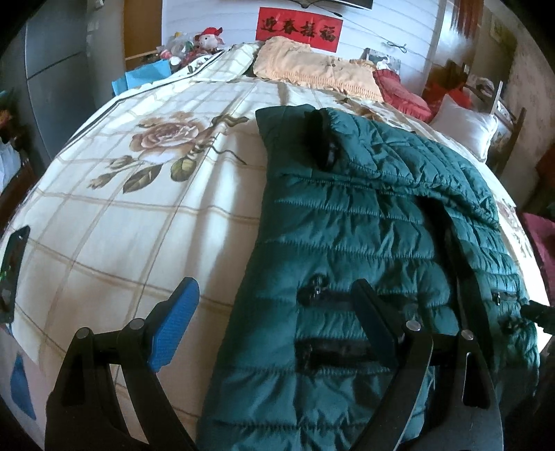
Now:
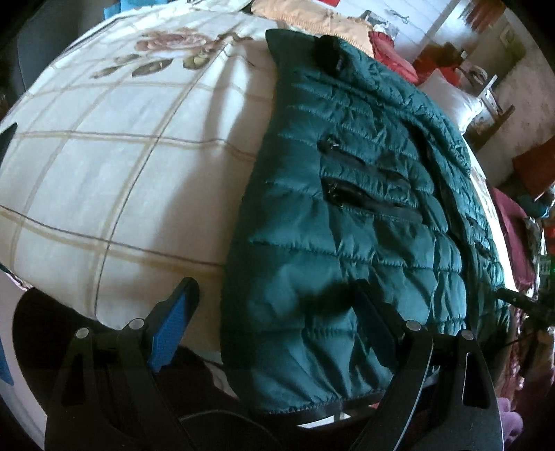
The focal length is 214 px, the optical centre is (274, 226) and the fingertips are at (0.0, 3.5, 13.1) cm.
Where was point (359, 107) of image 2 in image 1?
[361, 205]
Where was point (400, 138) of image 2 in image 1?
[412, 234]
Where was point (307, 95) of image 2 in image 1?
[293, 213]
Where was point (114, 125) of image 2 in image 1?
[106, 263]
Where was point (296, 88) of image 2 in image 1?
[280, 205]
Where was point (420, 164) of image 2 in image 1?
[435, 263]
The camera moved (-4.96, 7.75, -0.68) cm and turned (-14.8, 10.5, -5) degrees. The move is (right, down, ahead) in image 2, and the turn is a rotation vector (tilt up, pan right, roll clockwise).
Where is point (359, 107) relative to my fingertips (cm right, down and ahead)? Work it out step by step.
In image 1: (361, 205)
Lens distortion: too large to triangulate
Depth ≈ 21.9 cm
Right of the camera ≈ 10.6 cm
Down from the camera ≈ -14.8 cm
Offset = (right, down, depth) - fingertips = (10.6, -14.8, 21.9) - (0.0, 3.5, 13.1) = (10.6, -18.3, 8.8) cm
Between the fingers? no
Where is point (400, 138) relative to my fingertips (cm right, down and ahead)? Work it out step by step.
In image 1: (412, 234)
Lens distortion: too large to triangulate
Depth ≈ 21.6 cm
Right of the camera ≈ 15.7 cm
Down from the camera ≈ -11.0 cm
Offset = (right, down, depth) - fingertips = (15.7, -11.0, 21.6) - (0.0, 3.5, 13.1) = (15.7, -14.5, 8.5) cm
Between the fingers? no
